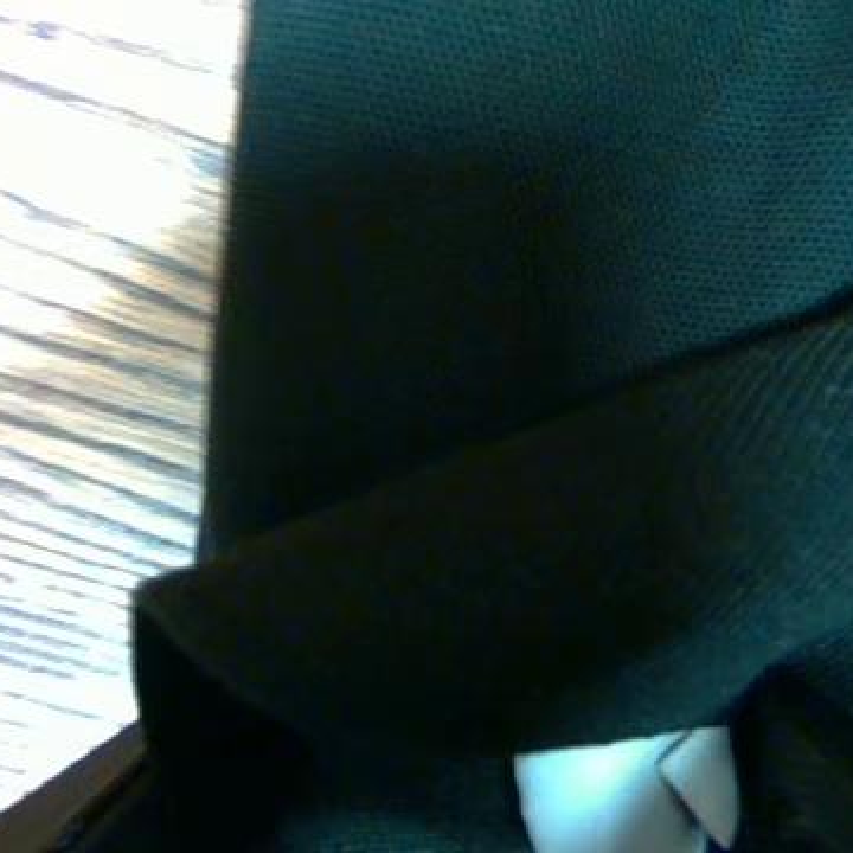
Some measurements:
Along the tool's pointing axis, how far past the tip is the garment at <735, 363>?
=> About 0.9 cm
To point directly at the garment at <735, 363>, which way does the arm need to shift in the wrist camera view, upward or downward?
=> Up
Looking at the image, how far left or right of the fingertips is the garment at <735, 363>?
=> Right 2.7 cm
